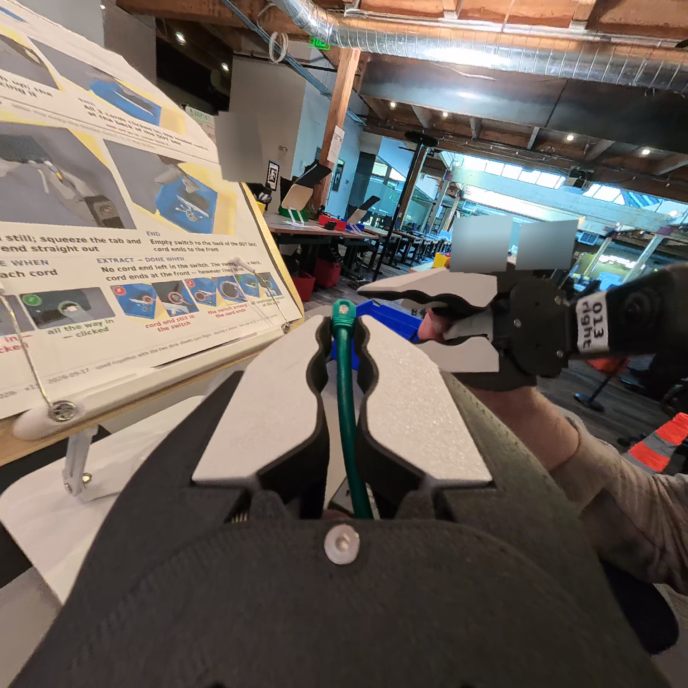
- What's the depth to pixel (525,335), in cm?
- 20.8 cm
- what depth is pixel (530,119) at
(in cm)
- 335.4 cm
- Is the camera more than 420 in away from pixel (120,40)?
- No
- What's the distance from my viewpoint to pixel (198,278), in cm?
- 26.8 cm
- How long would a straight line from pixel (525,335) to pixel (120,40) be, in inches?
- 315.9 in
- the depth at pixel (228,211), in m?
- 0.327 m
